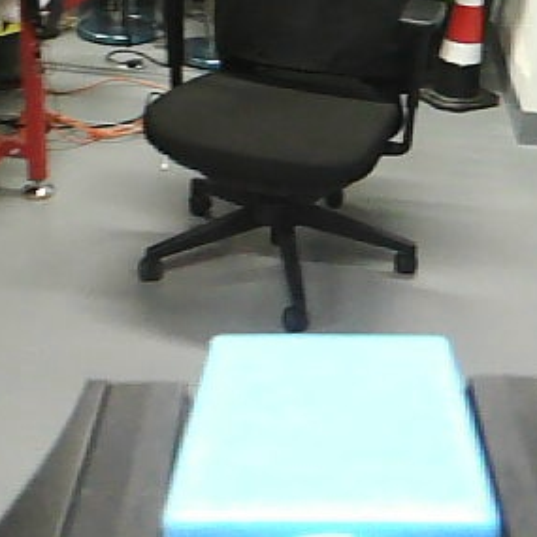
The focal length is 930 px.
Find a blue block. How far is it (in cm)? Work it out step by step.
Pixel: (332, 511)
Endpoints: (166, 505), (494, 505)
Span in the image = 494 − 166 = 328 px
Real span ≈ 2.9 cm
Depth = focal length × real span ÷ span in the image = 930 × 2.9 ÷ 328 = 8.2 cm
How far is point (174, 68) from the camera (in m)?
2.042
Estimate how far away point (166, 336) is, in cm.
183.1
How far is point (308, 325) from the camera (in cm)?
189.4
